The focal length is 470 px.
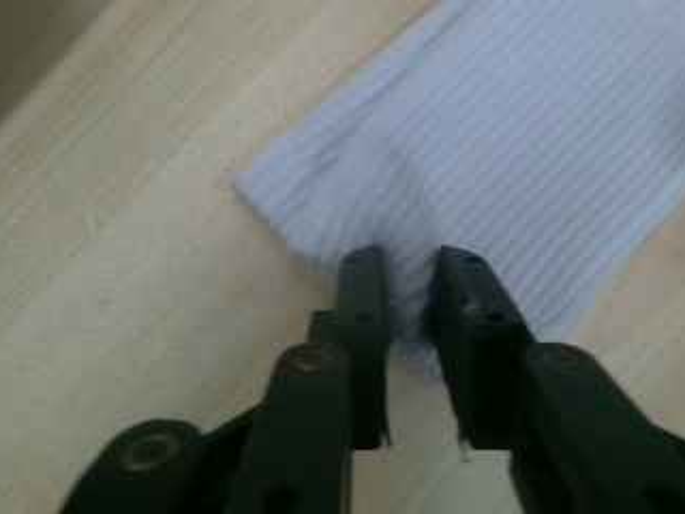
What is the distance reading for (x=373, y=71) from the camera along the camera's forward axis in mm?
119

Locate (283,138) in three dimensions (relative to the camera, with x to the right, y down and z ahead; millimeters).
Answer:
(-15, -30, 118)

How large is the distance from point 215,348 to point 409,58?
0.09m

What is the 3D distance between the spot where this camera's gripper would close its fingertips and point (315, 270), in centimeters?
2.3

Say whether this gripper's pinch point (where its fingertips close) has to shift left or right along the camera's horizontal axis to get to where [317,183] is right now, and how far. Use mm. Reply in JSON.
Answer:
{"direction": "left", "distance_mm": 21}

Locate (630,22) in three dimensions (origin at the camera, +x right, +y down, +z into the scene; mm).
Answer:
(76, -62, 118)

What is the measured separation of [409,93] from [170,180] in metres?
0.06

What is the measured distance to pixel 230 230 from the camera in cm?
11.8

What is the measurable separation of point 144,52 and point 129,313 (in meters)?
0.06

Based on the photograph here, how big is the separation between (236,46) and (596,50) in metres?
0.09

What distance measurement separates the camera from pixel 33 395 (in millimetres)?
113

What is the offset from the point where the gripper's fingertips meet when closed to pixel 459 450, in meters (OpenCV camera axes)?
(0.017, 0.046, 0.013)

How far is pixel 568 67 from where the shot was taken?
11.6cm

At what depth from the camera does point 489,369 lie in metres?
0.07

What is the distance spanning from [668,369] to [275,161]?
12.8 cm

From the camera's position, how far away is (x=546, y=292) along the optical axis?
0.12 m

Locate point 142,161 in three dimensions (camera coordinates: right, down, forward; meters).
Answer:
(-0.048, -0.023, 0.115)

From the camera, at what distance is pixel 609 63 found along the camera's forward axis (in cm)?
11.7

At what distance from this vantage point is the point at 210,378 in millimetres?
118

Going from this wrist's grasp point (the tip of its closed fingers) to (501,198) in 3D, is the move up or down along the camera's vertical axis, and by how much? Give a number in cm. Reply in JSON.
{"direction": "up", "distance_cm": 2.2}

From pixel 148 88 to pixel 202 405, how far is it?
79mm

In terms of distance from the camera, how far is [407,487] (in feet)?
0.41
